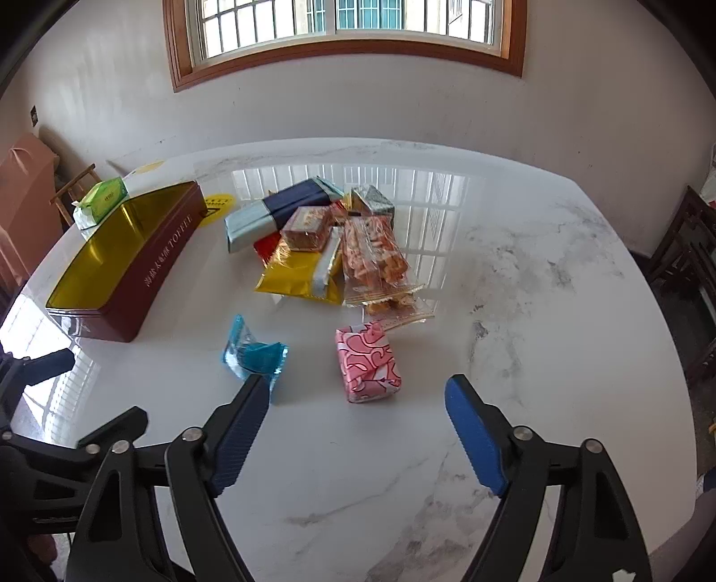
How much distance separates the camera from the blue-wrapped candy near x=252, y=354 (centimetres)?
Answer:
16.7 cm
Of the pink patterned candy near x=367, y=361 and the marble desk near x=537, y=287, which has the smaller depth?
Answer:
the pink patterned candy
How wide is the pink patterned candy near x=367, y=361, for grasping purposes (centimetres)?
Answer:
3.4 cm
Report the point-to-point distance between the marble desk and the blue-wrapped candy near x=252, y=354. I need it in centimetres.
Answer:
26.7 cm
